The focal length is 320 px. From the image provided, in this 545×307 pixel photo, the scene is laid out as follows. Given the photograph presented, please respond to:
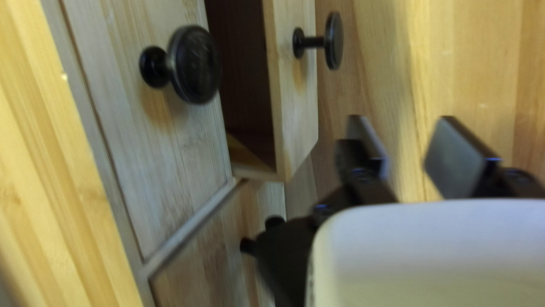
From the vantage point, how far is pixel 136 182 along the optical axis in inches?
5.02

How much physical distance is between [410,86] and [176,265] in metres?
0.181

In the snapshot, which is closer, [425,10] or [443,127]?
[443,127]

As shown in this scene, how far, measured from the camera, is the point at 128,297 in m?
0.137

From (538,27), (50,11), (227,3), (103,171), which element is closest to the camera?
(50,11)

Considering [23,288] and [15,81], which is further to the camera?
[23,288]

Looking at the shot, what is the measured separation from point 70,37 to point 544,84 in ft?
0.785

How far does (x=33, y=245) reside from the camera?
15.5 cm

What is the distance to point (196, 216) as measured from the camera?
166 mm

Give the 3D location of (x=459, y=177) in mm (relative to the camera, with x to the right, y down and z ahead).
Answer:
(77, 10, 129)

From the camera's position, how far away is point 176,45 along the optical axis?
0.109 m

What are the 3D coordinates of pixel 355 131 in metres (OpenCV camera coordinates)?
(0.035, -0.009, 0.131)

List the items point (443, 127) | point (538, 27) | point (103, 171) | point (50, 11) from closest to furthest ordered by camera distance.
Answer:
point (50, 11) < point (103, 171) < point (443, 127) < point (538, 27)

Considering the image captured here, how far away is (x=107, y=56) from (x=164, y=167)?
52 millimetres

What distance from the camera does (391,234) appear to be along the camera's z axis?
0.231 feet

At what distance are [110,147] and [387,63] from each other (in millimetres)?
177

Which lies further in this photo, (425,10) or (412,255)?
(425,10)

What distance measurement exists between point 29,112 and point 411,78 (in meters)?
0.208

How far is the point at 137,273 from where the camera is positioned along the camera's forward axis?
0.433 feet

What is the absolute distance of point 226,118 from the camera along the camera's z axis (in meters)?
0.261

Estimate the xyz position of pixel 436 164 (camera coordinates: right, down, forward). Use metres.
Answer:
(0.077, 0.005, 0.147)

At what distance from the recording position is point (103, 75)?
0.361 feet

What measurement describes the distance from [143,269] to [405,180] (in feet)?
0.624
